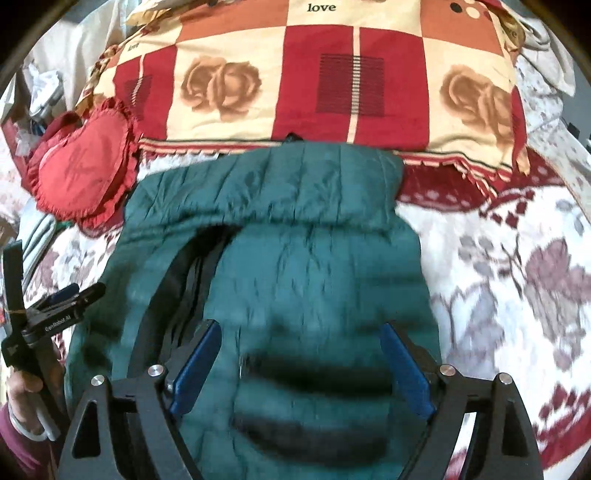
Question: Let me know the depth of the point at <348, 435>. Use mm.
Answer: 115 millimetres

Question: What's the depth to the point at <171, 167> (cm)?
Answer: 44.2 centimetres

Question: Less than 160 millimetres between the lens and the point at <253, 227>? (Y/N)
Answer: N

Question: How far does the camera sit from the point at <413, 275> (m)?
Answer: 0.180 metres

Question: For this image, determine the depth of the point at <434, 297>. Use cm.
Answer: 19.0 centimetres

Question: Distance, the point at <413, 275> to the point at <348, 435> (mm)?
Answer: 139 millimetres

